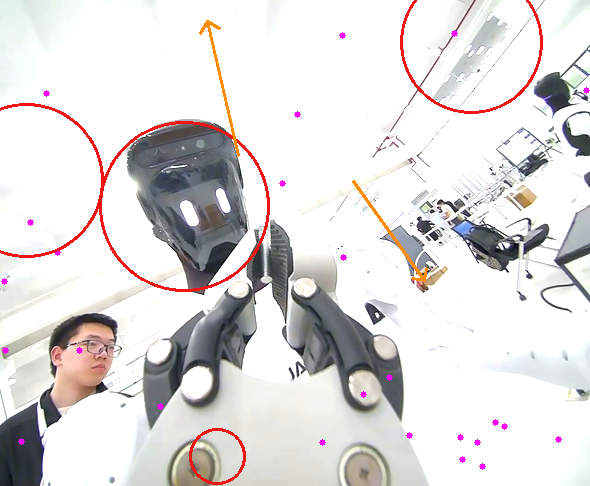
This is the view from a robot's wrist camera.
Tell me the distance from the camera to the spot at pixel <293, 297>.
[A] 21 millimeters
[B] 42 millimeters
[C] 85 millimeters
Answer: [C] 85 millimeters
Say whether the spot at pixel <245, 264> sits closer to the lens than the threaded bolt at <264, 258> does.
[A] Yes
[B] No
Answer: [A] Yes
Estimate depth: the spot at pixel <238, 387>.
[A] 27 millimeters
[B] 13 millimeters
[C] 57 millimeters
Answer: [C] 57 millimeters
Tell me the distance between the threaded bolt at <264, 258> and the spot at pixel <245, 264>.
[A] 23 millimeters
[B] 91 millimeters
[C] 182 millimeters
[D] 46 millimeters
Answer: [A] 23 millimeters
